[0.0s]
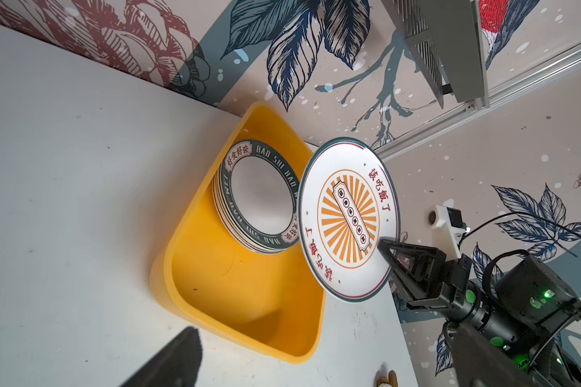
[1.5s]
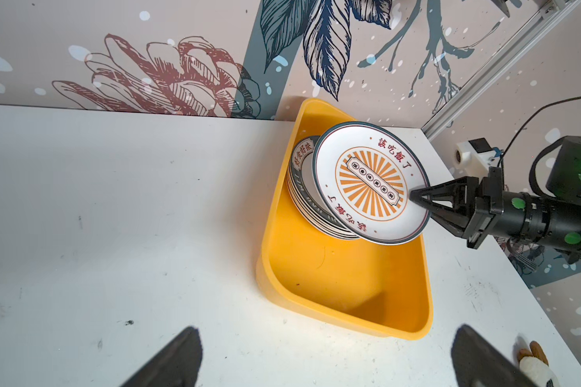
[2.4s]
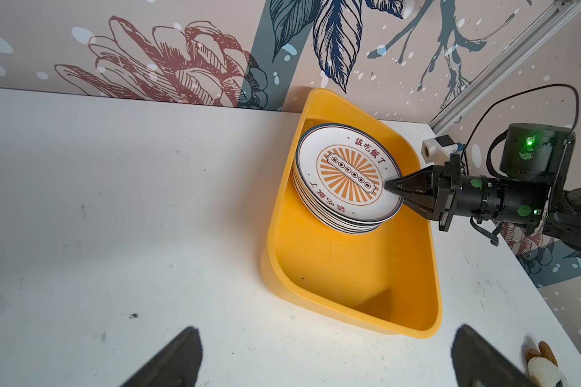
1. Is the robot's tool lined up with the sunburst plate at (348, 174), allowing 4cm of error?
no
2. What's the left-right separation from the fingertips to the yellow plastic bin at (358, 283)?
right: 5cm
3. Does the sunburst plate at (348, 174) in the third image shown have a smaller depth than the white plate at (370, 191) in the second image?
no
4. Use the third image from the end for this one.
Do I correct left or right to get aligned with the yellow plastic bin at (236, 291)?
left
